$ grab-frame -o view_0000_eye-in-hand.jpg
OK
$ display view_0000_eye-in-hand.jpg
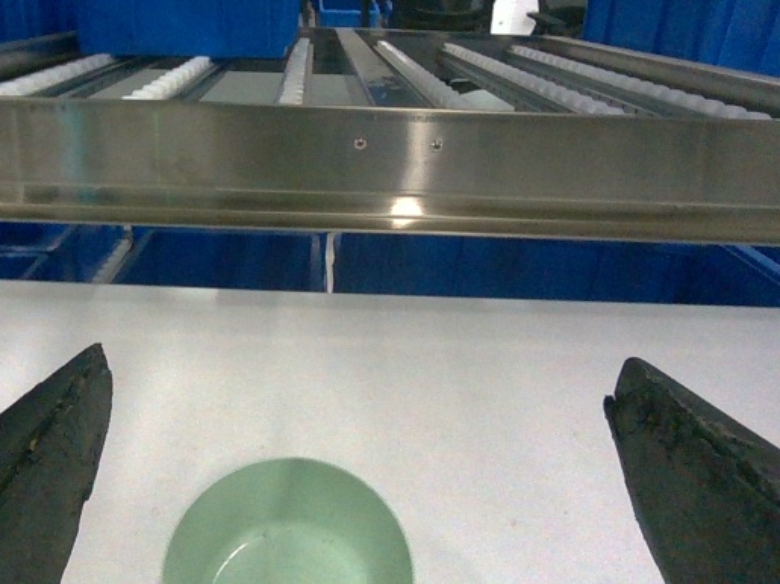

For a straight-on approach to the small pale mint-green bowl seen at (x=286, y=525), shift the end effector 2.3 cm left and 25.4 cm down.
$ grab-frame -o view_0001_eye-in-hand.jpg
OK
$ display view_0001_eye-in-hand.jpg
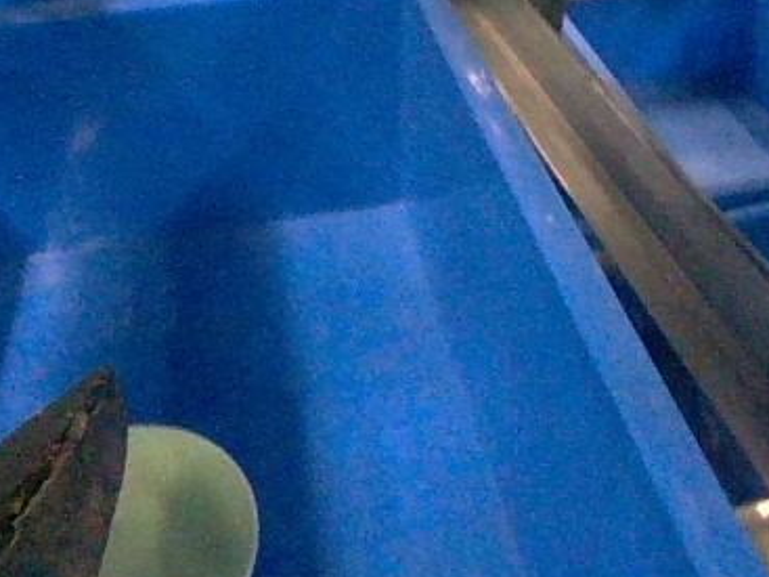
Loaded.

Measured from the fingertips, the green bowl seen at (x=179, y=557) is 33.8 cm away.
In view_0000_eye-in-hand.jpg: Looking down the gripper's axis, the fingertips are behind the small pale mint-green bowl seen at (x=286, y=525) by 14.0 cm.
